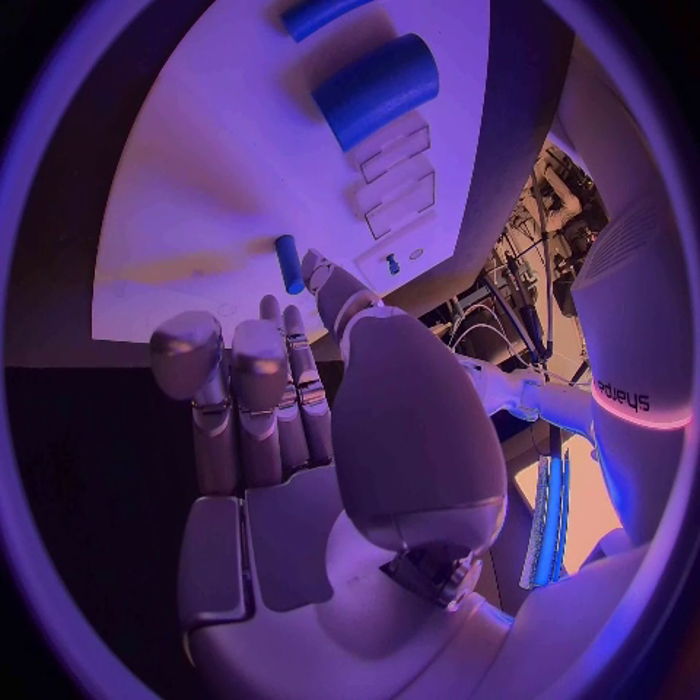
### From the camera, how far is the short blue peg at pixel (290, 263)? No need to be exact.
Around 0.13 m.

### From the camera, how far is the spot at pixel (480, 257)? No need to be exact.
Around 0.41 m.

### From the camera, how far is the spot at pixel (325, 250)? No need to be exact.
Around 0.19 m.

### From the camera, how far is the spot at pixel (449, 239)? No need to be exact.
Around 0.27 m.

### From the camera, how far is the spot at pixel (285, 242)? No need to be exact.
Around 0.14 m.

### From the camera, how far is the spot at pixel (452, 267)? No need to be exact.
Around 0.39 m.

